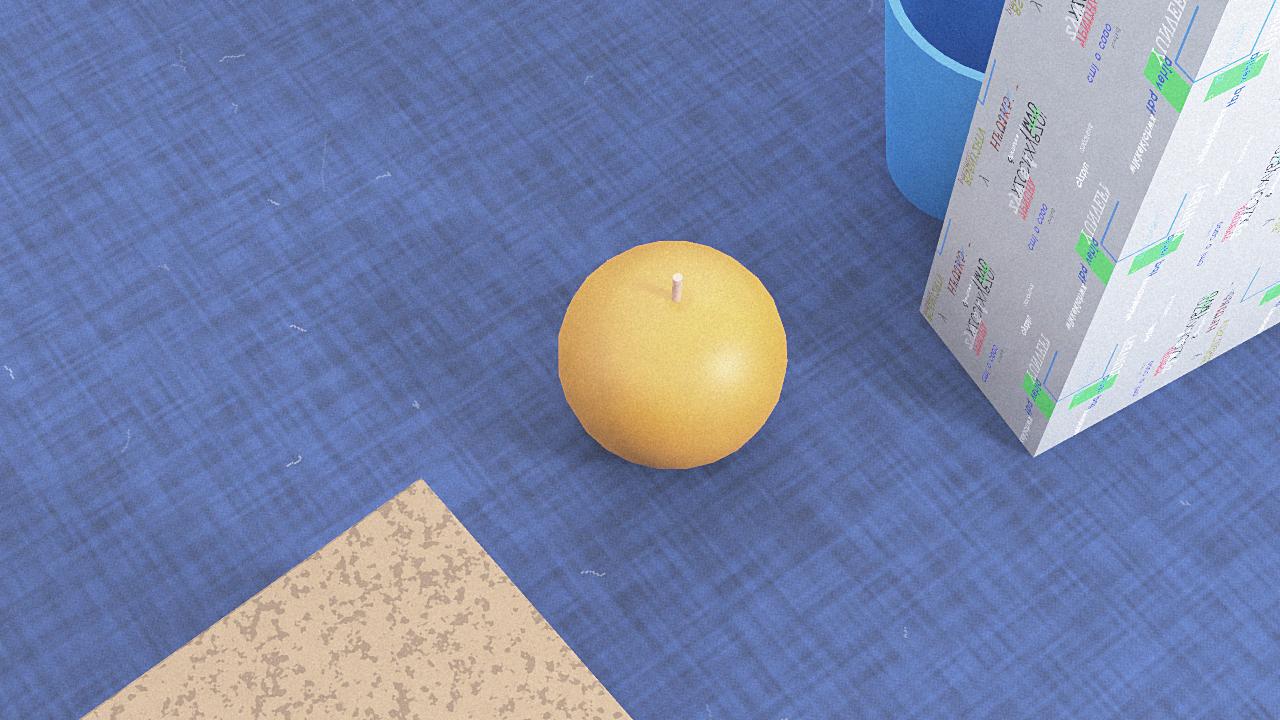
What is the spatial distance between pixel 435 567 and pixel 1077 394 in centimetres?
19.1

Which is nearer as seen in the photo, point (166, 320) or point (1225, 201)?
point (1225, 201)

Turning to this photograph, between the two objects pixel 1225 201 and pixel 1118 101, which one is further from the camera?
pixel 1225 201

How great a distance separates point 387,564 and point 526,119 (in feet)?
0.689

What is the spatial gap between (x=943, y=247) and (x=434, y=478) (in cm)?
15.7

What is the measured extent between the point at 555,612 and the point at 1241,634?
0.611ft

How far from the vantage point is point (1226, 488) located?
21.31 inches

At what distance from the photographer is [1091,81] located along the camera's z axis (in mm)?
433

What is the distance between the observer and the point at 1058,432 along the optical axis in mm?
538

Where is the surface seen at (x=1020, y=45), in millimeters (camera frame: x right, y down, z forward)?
(90, -74, 453)

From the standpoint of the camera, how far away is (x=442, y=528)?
438 mm

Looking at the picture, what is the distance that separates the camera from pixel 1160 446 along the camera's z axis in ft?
1.797

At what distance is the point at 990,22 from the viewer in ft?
1.913

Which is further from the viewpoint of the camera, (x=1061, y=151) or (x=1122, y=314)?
(x=1122, y=314)

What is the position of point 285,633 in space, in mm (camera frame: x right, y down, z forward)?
(-79, 61, 424)

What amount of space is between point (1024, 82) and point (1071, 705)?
16.7cm

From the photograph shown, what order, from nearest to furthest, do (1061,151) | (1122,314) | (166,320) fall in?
(1061,151), (1122,314), (166,320)

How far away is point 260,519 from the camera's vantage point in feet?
1.738

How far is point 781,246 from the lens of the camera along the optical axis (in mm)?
580

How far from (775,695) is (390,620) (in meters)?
0.126

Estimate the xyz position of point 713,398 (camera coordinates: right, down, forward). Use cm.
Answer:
(1.9, 1.0, 49.8)

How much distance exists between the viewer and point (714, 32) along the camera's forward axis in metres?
0.622

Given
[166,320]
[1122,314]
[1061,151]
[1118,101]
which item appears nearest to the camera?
[1118,101]
